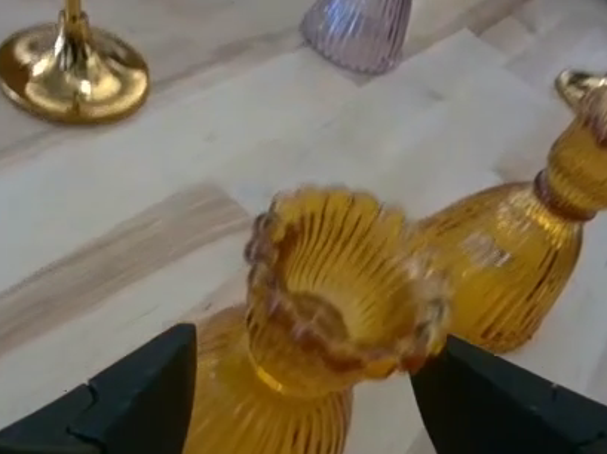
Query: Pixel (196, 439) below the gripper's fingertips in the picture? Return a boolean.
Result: true
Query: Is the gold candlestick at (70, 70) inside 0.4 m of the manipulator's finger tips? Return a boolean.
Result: true
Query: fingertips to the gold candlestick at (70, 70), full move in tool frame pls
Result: 0.095 m to the left, then 0.062 m up, then 0.130 m forward
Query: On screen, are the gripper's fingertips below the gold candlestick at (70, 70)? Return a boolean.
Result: true
